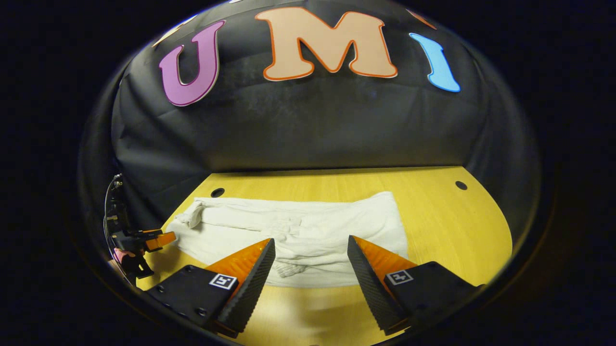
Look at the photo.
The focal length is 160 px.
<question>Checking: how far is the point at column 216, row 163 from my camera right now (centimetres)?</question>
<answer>47.3</answer>
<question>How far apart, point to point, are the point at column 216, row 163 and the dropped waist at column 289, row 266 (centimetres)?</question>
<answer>44.5</answer>
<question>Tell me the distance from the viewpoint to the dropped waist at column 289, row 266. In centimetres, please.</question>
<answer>23.2</answer>
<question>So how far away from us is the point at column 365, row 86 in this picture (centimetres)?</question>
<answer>31.2</answer>
